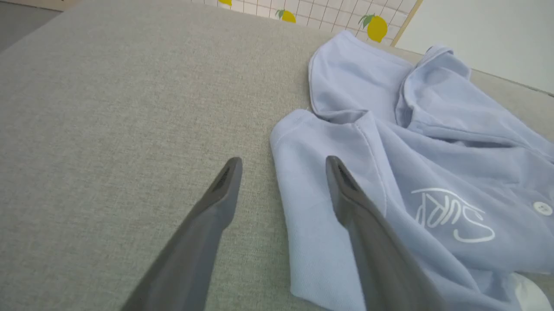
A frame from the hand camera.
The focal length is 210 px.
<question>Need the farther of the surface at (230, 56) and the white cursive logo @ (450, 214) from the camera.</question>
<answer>The surface at (230, 56).</answer>
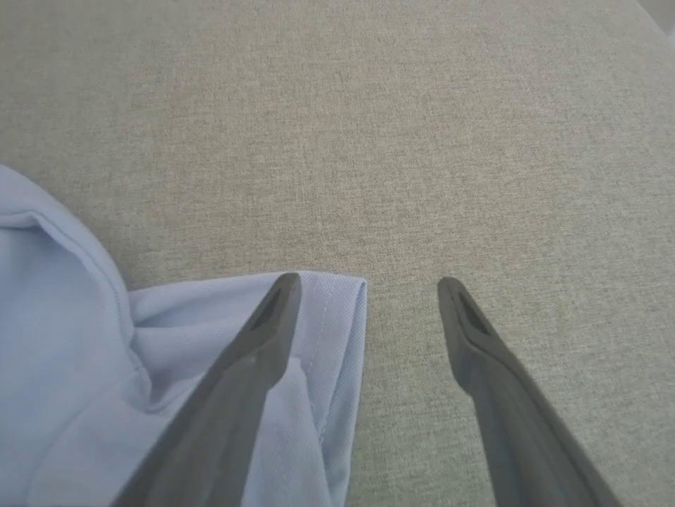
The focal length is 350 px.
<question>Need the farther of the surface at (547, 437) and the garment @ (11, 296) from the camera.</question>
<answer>The garment @ (11, 296).</answer>
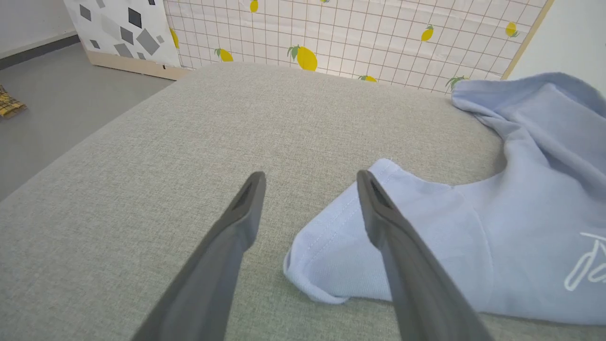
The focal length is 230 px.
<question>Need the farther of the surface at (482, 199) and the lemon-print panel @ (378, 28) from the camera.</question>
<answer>The lemon-print panel @ (378, 28).</answer>
